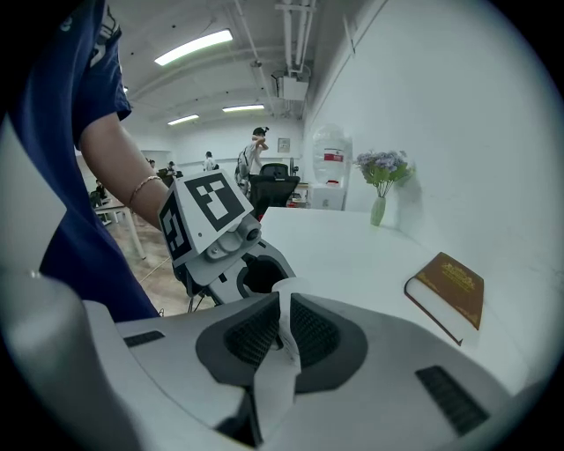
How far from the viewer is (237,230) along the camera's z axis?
14.5cm

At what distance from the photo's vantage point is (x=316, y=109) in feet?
7.399

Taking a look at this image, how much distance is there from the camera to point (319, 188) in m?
1.145

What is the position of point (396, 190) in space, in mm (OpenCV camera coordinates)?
(553, -177, 521)

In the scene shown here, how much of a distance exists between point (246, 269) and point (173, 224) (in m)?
0.089

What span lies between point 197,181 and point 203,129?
6.311 m

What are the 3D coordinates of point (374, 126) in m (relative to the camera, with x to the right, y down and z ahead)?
(0.588, -0.649, 0.633)

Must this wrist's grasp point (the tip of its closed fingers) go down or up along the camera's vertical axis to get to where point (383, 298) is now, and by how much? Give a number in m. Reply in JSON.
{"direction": "down", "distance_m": 0.084}

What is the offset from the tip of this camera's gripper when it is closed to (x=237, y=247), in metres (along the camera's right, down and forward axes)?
(-0.042, -0.030, 0.032)

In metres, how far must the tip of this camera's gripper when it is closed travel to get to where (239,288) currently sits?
0.043

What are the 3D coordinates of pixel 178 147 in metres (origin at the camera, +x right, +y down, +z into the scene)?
(-4.382, -3.348, 4.250)

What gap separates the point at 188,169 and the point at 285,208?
234.59 inches

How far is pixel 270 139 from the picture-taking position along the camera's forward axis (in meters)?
4.573

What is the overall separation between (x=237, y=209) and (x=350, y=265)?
28.9cm

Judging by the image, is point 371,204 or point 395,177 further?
point 371,204

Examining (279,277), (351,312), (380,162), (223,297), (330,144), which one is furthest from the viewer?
(330,144)

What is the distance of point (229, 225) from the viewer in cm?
12.4

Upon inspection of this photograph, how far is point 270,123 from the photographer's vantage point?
434.4 cm

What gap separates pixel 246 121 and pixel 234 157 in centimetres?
148.8

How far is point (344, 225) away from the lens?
52.7 cm

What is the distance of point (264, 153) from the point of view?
15.538 ft

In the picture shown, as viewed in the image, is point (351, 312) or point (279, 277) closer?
point (351, 312)

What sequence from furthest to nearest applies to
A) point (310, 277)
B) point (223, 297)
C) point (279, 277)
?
point (310, 277) → point (279, 277) → point (223, 297)

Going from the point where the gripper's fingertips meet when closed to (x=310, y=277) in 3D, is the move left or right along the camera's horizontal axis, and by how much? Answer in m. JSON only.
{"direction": "right", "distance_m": 0.065}

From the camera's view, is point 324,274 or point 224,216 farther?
point 324,274

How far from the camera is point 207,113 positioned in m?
3.676
